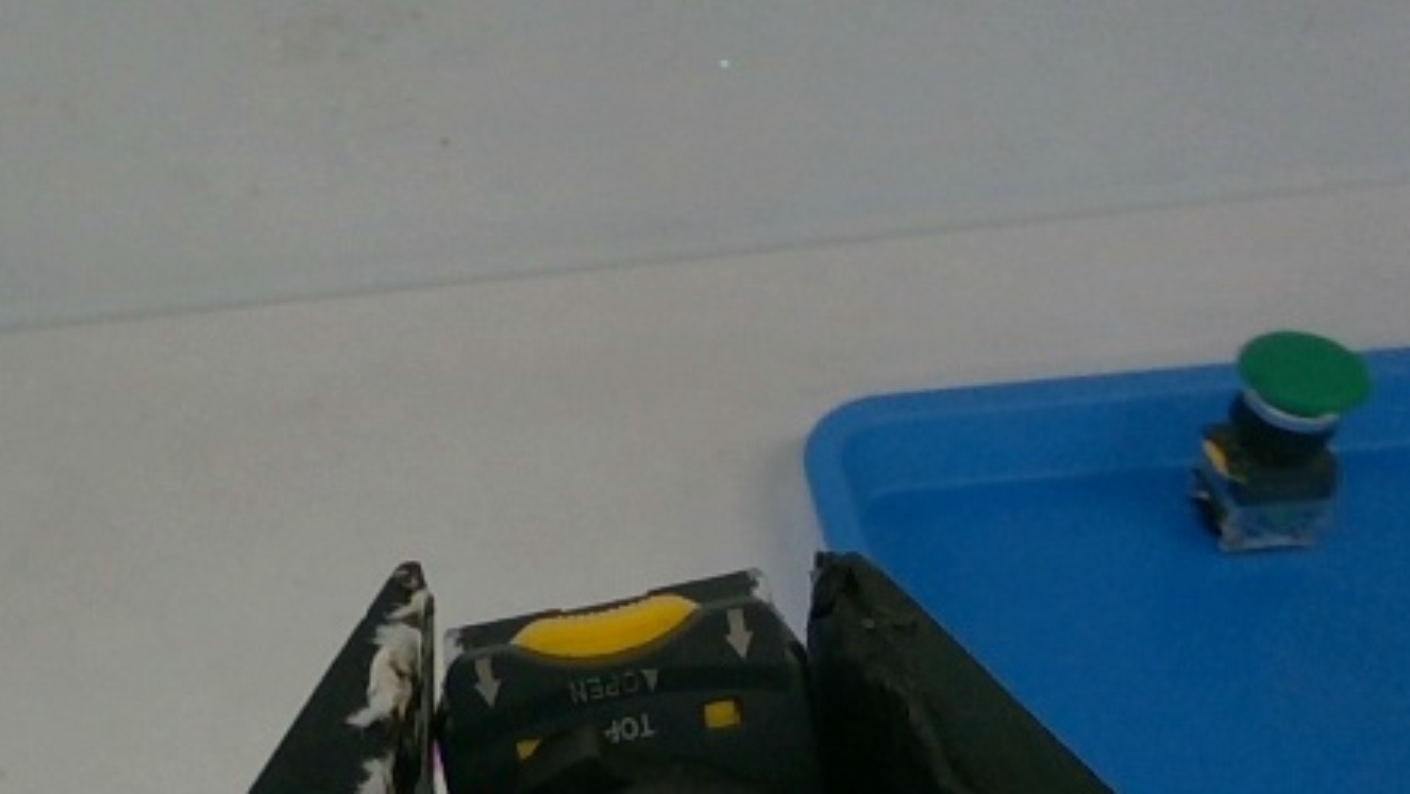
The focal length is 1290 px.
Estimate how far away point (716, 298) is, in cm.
60.7
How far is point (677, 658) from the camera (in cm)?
9.1
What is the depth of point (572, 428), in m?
0.544
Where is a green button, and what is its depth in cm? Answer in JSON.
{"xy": [1299, 374], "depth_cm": 41.8}
